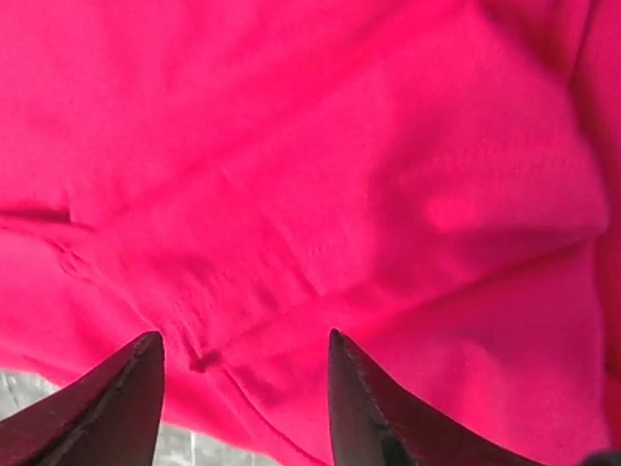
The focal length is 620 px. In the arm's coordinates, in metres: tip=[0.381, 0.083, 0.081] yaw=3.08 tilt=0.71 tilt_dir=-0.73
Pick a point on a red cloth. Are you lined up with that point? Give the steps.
Red cloth: at (240, 124)
Going straight down, the gripper lands at: (333, 277)
Offset right in the picture ≈ -0.037 m
Offset up in the picture ≈ 0.040 m
Picture right, in the arm's axes = (cos(yaw), sin(yaw)) = (cos(3.08), sin(3.08)) = (-0.998, 0.062)
Picture up, in the arm's axes = (-sin(yaw), cos(yaw)) = (-0.062, -0.998)
Move = offset right × picture right + offset up × picture up = -0.037 × (-0.998, 0.062) + 0.040 × (-0.062, -0.998) = (0.034, -0.042) m
Target = tip + move = (0.381, 0.083) + (0.034, -0.042) = (0.415, 0.041) m
Distance to move = √(0.034² + (-0.042)²) = 0.054 m
Lined up (within 0.02 m)? 0.054 ≥ 0.02, so no
